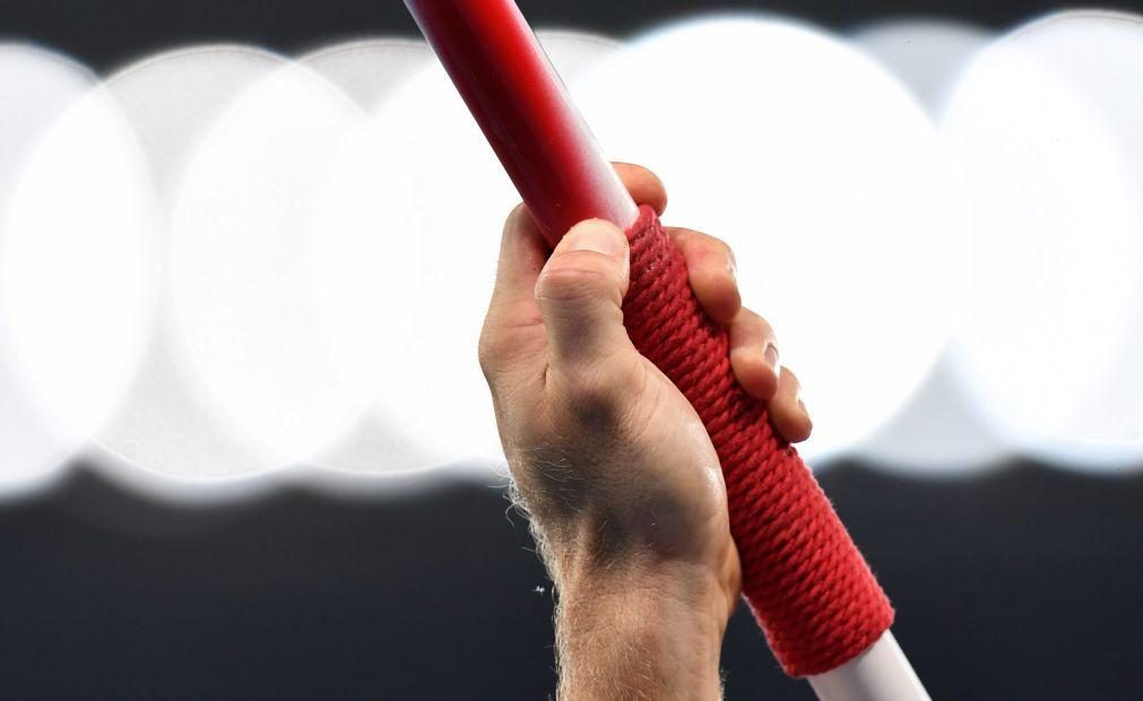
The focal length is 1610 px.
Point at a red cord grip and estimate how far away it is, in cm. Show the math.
Pixel: (756, 475)
Edges: (633, 227), (846, 660)
Apparent size = √((846 - 633)² + (660 - 227)²) = 483 px
Physical size ≈ 14.8 cm
Distance = focal length × physical size / apparent size = 1610 × 14.8 / 483 = 49.3 cm
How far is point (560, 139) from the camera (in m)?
0.434
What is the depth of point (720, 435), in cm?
49.5
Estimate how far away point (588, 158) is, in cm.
44.4
